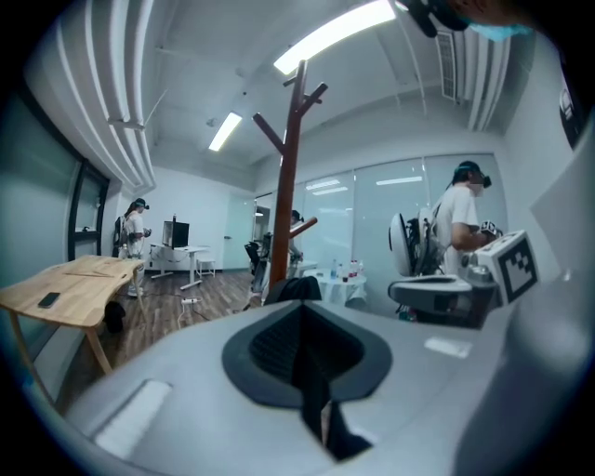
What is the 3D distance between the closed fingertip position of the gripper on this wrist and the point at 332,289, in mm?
1467

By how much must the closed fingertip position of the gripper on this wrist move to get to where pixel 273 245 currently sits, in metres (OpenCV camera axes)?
(-0.055, -0.031, 0.161)

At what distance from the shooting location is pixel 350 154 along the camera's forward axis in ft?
7.912

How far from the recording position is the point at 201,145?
2.927m

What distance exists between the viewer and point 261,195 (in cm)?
430.0

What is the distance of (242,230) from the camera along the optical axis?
13.839 ft

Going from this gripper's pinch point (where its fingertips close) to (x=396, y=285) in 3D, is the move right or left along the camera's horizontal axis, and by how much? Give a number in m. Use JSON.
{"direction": "right", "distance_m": 0.126}

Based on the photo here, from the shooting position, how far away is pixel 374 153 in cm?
210.2

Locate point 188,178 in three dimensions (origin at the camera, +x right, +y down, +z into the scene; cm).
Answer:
(-290.2, -150.6, 301.3)

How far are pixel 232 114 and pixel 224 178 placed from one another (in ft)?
7.994

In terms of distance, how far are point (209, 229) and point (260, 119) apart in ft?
13.302

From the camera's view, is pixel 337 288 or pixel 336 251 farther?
pixel 336 251

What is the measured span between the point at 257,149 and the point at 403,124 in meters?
3.499

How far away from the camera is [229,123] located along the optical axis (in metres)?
1.802

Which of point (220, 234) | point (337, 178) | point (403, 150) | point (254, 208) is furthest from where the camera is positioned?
point (254, 208)

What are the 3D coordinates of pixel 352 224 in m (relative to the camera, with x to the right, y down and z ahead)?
(0.936, -0.174, 2.286)

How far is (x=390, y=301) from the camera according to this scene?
5.685ft

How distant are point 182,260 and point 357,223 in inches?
157.87

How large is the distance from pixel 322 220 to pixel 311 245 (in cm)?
54.4

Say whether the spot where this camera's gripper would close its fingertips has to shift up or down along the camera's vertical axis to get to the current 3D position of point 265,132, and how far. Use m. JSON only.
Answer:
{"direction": "up", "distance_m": 0.260}

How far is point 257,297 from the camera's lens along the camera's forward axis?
2.586 m

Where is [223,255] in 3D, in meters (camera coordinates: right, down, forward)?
(-2.173, 0.602, 3.805)

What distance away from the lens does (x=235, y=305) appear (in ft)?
7.012

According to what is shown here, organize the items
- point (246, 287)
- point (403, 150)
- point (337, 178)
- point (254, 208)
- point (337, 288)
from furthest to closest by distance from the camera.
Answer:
point (254, 208), point (246, 287), point (337, 178), point (403, 150), point (337, 288)

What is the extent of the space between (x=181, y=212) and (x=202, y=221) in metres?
0.591

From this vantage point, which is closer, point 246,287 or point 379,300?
point 379,300

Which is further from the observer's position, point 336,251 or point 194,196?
point 194,196
